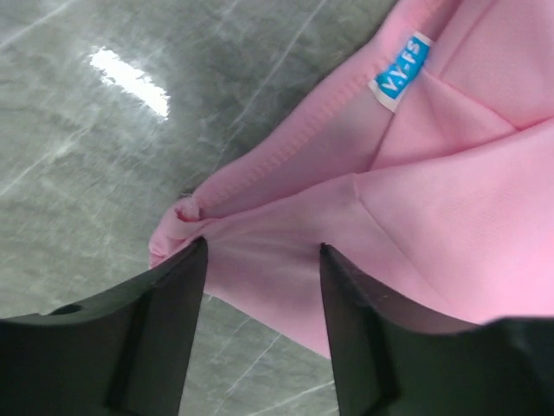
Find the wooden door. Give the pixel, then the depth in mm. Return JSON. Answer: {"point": null, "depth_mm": null}
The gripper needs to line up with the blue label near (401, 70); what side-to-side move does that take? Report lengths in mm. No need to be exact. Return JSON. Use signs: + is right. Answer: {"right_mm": 50}
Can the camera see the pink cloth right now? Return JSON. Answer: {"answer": true}
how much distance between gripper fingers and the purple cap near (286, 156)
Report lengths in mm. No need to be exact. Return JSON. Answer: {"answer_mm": null}
